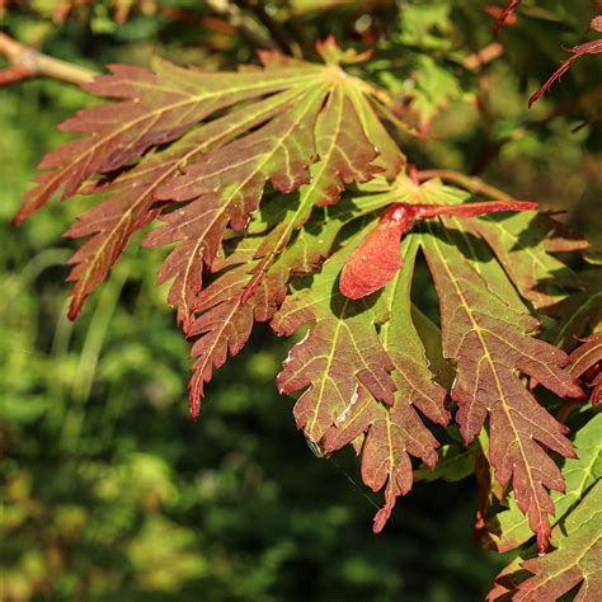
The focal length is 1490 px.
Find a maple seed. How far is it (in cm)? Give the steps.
Pixel: (390, 234)
Opposite edges: (339, 282), (527, 201)
Span in pixels = sqrt((527 - 339)**2 + (282 - 201)**2) = 205 px
True span ~ 4.3 cm
Distance from the camera = focal length * true span / span in pixels = 1490 * 4.3 / 205 = 31.3 cm
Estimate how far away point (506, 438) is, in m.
0.295
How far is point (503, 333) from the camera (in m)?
0.308
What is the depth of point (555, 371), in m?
0.302
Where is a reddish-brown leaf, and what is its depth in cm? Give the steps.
Pixel: (499, 384)
Opposite edges: (438, 229), (545, 546)
Span in pixels = sqrt((545 - 438)**2 + (546 - 229)**2) = 335 px
True span ~ 6.8 cm
Distance from the camera = focal length * true span / span in pixels = 1490 * 6.8 / 335 = 30.2 cm
